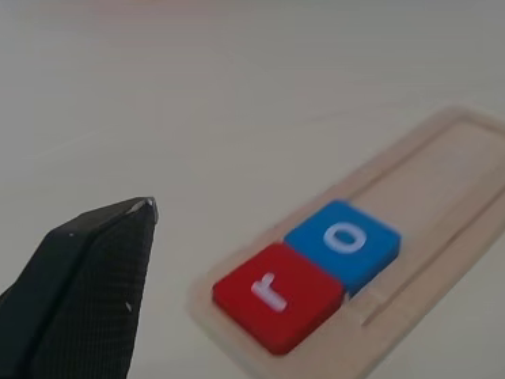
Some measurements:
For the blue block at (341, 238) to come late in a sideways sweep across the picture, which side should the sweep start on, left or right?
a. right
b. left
b
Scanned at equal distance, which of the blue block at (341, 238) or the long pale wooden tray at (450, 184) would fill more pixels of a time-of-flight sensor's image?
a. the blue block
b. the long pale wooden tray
b
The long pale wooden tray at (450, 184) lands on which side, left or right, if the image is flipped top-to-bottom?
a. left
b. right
b
